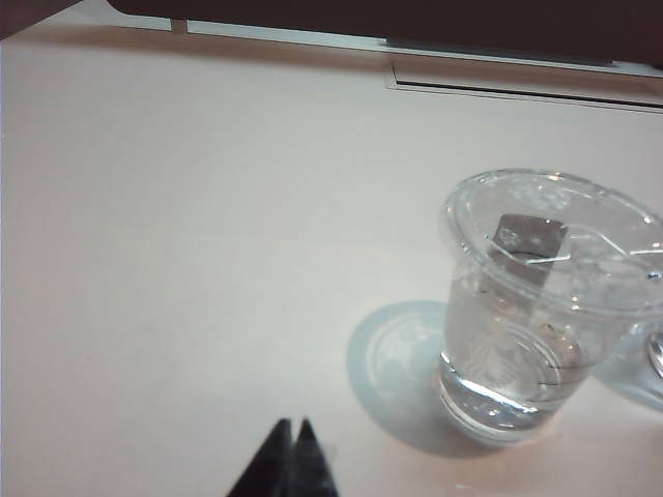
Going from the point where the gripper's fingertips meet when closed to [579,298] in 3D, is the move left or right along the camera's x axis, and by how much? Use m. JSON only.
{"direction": "right", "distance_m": 0.096}

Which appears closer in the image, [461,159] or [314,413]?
[314,413]

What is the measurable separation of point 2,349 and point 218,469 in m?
0.14

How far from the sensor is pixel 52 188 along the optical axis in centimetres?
36.6

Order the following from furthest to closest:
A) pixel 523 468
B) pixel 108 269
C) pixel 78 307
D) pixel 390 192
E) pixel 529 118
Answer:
pixel 529 118
pixel 390 192
pixel 108 269
pixel 78 307
pixel 523 468

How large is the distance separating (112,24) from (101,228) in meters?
0.53

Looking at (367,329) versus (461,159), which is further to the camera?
(461,159)

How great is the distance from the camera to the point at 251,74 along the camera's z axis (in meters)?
0.60

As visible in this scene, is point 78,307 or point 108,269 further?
point 108,269

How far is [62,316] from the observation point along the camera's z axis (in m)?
0.27

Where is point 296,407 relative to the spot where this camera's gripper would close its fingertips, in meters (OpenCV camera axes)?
(-0.013, 0.041, 0.140)

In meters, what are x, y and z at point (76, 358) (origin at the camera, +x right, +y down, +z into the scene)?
(-0.138, 0.057, 0.248)

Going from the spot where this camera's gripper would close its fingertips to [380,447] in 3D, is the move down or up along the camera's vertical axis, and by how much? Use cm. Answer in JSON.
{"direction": "down", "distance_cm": 5.6}

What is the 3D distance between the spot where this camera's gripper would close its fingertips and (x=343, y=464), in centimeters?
13.5

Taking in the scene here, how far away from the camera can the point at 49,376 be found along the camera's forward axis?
23.8cm

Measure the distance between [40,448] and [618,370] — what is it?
0.984 ft

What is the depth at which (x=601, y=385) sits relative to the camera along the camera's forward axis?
26.2cm

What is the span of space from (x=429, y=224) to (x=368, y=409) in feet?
0.58

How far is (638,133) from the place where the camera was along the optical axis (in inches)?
21.77

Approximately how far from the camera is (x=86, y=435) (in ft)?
0.71

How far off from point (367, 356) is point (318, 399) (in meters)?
0.04

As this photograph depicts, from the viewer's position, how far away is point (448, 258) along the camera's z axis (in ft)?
1.11

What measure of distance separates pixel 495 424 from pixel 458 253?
0.10 m

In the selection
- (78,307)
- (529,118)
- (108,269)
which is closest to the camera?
(78,307)

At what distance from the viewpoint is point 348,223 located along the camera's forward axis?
1.191 ft

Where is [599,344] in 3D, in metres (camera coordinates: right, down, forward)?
(0.099, 0.036, 0.180)

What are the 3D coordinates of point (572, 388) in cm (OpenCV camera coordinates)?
(10.2, 6.1, 20.7)
